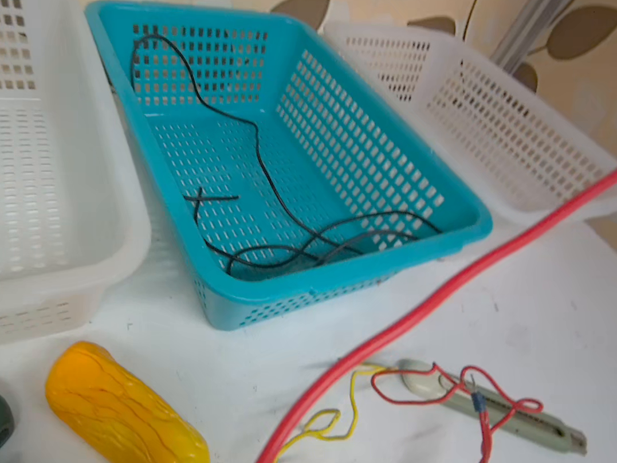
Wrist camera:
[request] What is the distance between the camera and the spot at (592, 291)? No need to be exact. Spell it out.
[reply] fifty-three centimetres
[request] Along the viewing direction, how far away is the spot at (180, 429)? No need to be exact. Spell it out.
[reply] twenty centimetres
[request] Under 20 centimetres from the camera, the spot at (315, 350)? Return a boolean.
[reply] false
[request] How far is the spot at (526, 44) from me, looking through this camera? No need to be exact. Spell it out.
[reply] seventy-seven centimetres
